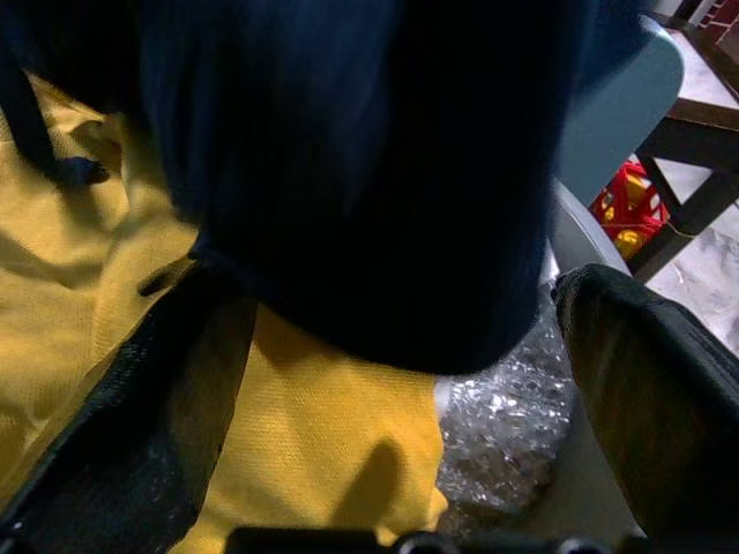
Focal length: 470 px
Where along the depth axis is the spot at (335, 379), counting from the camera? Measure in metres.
0.126 m

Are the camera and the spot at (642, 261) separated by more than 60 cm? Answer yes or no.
yes

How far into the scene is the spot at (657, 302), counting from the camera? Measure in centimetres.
7.7 cm

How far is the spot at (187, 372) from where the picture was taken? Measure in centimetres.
6.7 cm

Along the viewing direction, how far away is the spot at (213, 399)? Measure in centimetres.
7.8 cm

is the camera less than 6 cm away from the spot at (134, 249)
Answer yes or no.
no

